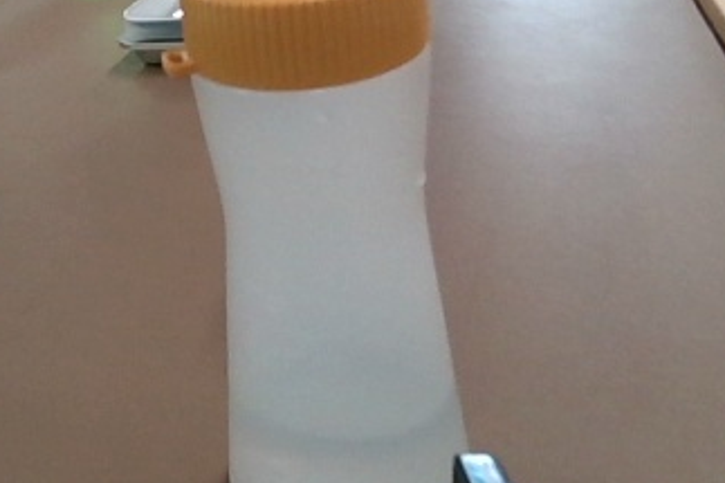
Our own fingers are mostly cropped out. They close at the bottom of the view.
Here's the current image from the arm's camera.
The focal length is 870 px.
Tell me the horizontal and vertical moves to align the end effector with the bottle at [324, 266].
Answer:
0.025 m right, then 0.033 m up.
